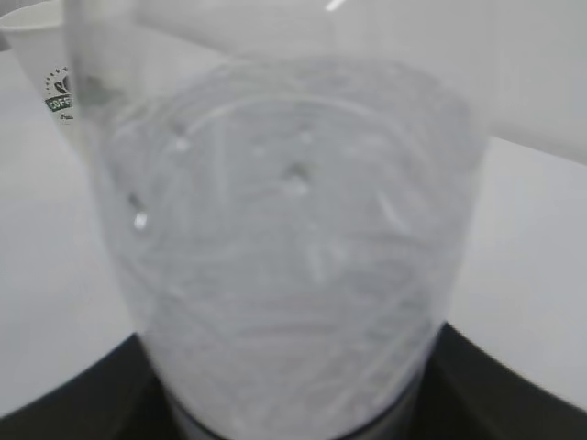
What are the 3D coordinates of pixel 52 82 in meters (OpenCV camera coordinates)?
(-0.171, -0.085, 0.320)

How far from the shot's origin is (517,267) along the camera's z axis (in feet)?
0.801

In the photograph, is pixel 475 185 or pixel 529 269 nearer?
pixel 529 269

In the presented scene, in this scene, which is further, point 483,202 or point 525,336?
point 483,202

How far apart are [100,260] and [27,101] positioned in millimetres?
335

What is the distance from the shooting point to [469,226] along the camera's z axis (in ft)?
0.926

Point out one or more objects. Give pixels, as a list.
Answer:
- bottle (283, 257)

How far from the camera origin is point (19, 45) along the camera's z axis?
305mm

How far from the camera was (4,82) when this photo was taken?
0.581 metres

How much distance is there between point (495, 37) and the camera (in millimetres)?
333

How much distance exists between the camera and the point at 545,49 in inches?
12.32

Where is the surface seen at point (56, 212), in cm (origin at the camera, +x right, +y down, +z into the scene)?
(-17.1, 0.6, 32.4)

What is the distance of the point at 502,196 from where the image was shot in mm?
295

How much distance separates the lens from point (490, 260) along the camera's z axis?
250 millimetres

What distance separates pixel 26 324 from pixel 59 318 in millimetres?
17

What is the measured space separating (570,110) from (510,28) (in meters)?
0.072

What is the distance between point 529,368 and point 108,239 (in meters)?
0.244
